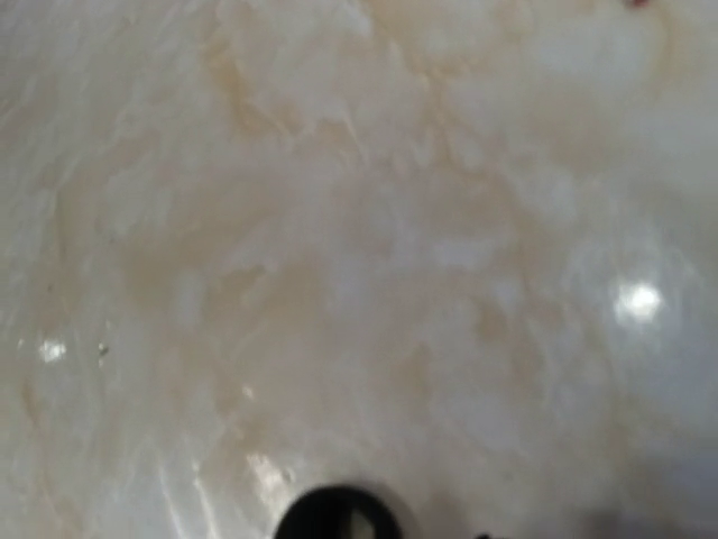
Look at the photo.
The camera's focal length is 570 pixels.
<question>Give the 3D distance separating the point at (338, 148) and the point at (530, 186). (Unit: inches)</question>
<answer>2.0</answer>
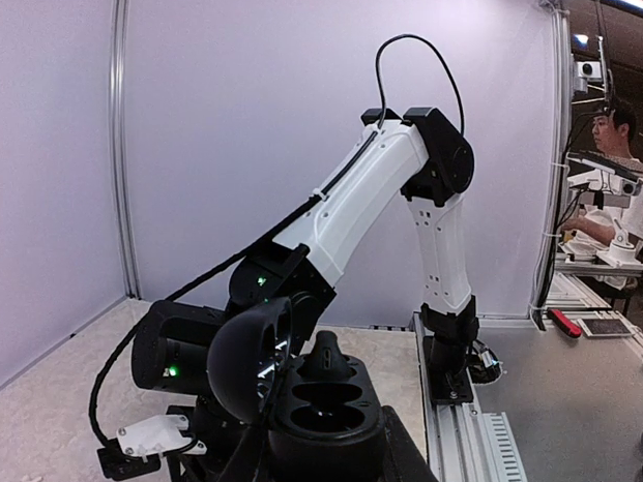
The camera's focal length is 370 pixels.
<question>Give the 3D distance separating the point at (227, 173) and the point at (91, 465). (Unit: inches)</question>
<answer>25.1</answer>
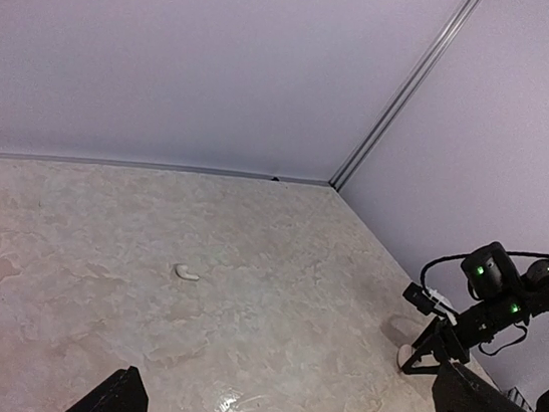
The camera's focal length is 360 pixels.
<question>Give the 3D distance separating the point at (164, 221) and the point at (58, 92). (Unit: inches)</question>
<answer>9.7</answer>
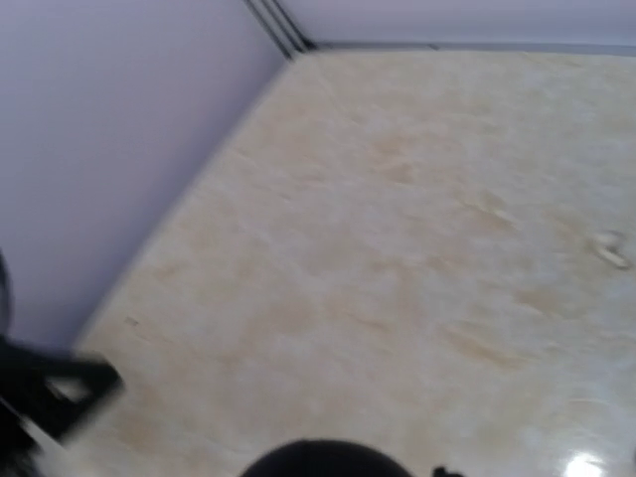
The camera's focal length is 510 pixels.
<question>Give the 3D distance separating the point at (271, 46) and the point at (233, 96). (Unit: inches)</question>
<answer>4.6</answer>
